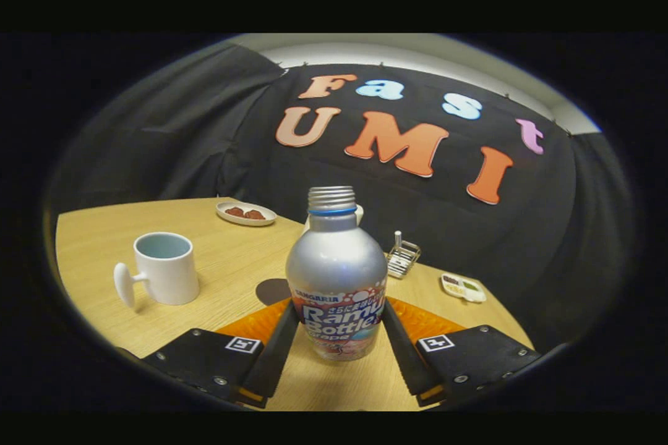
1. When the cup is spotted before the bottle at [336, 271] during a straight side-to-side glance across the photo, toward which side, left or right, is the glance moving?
right
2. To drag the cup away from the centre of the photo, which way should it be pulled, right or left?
left
